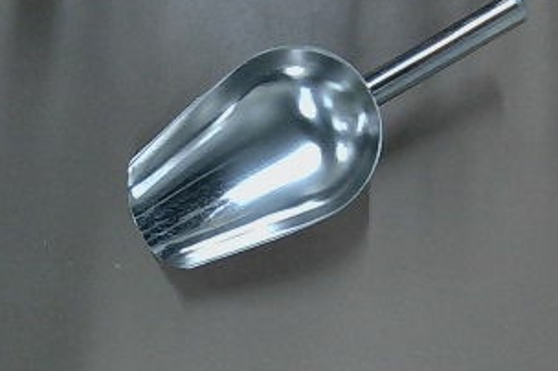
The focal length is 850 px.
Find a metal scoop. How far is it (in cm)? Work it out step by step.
Location: (276, 147)
Endpoints: (136, 224), (522, 4)
Apparent span = √((522 - 136)² + (224 - 4)²) = 444 px
True span ≈ 23.8 cm
Depth = focal length × true span / apparent span = 850 × 23.8 / 444 = 45.6 cm
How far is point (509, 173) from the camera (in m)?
0.498
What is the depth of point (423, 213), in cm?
49.4
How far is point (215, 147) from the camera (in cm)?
46.5
